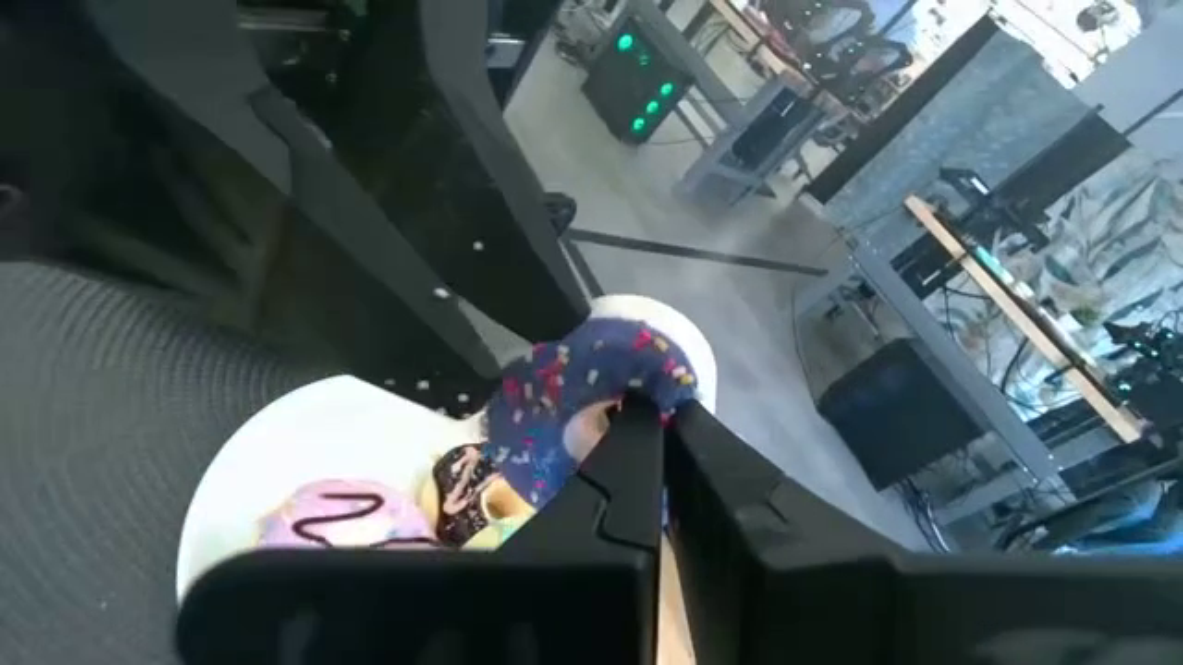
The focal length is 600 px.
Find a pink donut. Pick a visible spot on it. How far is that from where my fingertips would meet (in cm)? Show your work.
Where the fingertips would meet: at (654, 434), depth: about 10.9 cm
Pink donut: at (342, 514), depth: about 26.3 cm
Forward = object depth - fingertip depth = 26.3 - 10.9 = 15.4 cm
Right of the fingertips: about -12.2 cm
Down from the fingertips: about 6.2 cm
Straight-line distance = sqrt(forward^2 + right^2 + down^2) = sqrt(15.4^2 + (-12.2)^2 + 6.2^2) = 20.6 cm
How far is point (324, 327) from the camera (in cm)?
9.3
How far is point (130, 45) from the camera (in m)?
0.07
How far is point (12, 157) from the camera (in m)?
0.08
